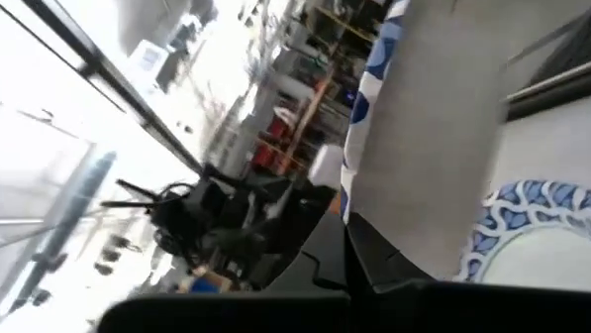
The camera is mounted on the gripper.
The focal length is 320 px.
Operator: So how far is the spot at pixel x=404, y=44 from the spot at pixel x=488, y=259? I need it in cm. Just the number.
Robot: 26.5
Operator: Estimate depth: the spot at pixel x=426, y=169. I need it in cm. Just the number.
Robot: 13.2
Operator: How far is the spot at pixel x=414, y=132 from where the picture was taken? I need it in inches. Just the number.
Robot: 5.0
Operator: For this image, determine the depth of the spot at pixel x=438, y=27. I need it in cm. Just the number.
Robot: 12.8
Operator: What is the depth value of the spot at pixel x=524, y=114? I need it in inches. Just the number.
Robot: 14.0
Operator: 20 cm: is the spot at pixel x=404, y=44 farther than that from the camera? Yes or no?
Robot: No
